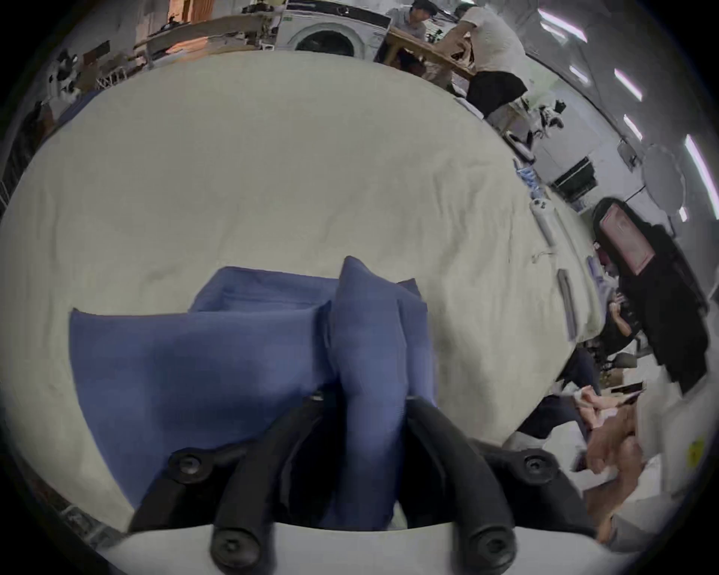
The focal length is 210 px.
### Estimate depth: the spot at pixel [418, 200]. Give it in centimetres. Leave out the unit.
22.5

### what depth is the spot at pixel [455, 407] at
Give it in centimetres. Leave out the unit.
16.3

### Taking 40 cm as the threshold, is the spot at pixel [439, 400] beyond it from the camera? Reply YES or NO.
NO

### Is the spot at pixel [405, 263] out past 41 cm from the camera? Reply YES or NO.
NO

